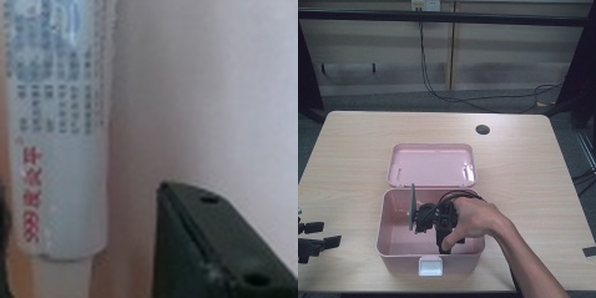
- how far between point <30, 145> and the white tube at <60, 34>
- 2.6 cm.
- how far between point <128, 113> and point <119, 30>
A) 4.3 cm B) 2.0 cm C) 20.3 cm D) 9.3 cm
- B
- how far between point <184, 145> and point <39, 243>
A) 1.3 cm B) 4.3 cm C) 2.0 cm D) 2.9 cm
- B
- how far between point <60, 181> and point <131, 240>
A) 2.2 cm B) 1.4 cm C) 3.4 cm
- C
